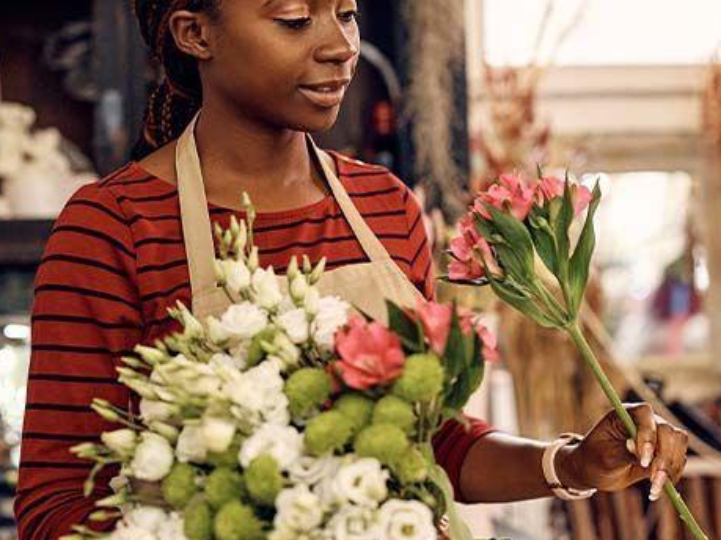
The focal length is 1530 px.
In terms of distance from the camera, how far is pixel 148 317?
147cm

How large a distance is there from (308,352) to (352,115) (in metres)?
2.19

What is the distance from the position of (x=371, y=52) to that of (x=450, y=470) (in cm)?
187

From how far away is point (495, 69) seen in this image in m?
3.94

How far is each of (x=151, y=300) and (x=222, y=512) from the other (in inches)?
16.4

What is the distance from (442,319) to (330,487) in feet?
0.48

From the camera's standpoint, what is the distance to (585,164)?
4.05 meters

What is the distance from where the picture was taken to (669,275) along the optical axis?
411 cm

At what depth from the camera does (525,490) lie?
4.69ft

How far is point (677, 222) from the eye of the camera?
13.6 ft

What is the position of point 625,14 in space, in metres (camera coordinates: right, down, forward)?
(0.72, -0.69, 4.15)

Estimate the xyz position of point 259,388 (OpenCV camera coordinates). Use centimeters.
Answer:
(-7, 9, 111)

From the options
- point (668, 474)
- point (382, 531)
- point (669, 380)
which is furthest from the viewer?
point (669, 380)

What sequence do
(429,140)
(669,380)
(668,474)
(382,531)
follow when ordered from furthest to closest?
(669,380), (429,140), (668,474), (382,531)

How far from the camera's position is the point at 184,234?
1.48 meters

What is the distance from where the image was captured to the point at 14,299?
3324 mm

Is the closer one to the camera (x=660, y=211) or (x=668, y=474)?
(x=668, y=474)

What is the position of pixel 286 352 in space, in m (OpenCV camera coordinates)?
(-0.06, 0.06, 1.15)

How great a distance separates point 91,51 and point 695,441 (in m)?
1.73

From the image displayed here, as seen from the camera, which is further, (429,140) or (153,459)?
(429,140)

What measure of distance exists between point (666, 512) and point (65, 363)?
2581mm

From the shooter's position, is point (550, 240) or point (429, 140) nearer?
point (550, 240)

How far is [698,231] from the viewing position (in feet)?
13.5
